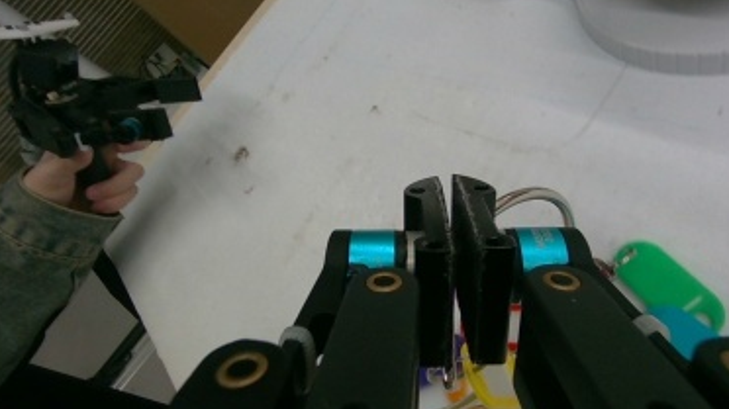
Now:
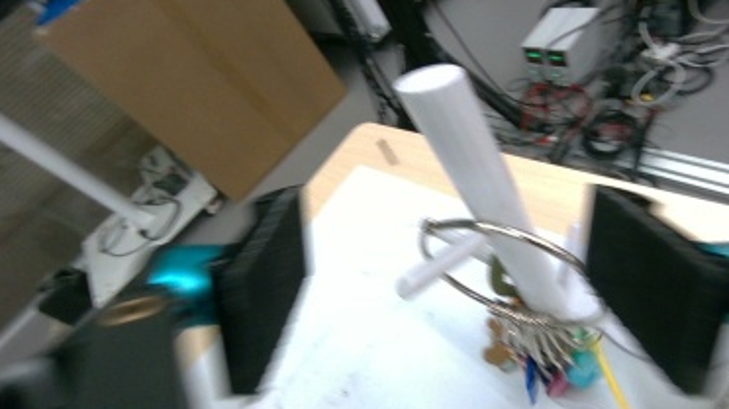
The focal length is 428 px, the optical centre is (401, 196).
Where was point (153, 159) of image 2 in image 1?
[160, 55]
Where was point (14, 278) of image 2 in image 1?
hidden
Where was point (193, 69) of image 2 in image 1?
out of view
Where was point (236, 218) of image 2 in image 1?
hidden
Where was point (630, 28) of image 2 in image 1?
out of view
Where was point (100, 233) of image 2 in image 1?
hidden
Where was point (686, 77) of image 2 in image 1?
out of view
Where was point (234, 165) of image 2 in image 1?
hidden
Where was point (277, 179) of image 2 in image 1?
hidden
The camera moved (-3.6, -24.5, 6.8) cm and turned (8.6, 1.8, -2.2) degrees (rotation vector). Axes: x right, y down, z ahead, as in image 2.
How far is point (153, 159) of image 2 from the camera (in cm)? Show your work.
Match in image 1: (160, 55)
Lens distortion: small
With the camera's turn undone = (160, 55) rotated by (-8.6, -1.8, 2.2) degrees = (156, 112)
Parallax in y = 112 − 159 = -47 px
Pixels from centre = 112 − 196 = -84 px
Depth = (focal length × move down − pixels from centre × move ahead) ÷ parallax = (428 × (-24.5) − (-84) × 6.8) ÷ (-47) = (-10486 − (-571.2)) ÷ (-47) = -9914.8 ÷ (-47) = 211.0 cm
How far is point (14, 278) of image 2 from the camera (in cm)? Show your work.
Match in image 1: hidden, so can't triangulate
Depth ≈ 199.6 cm
